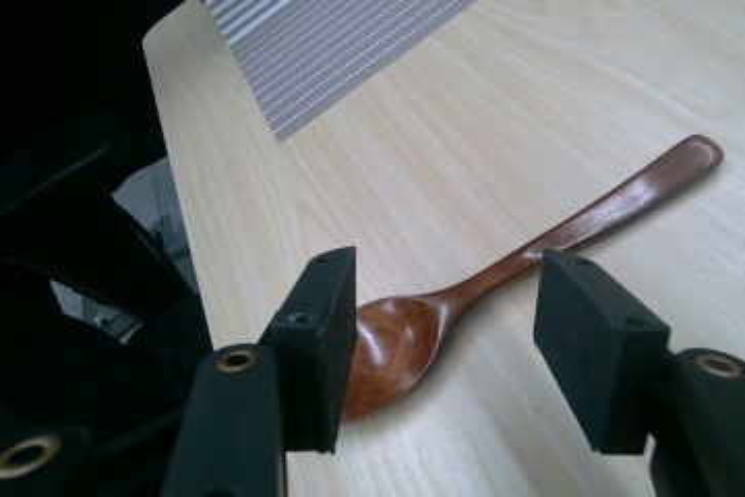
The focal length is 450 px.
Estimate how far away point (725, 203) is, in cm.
15.5
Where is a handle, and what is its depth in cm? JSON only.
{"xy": [694, 156], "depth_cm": 16.1}
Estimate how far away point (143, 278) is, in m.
0.479
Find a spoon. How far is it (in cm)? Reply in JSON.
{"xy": [404, 324], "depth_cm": 16.7}
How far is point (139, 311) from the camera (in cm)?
50.1
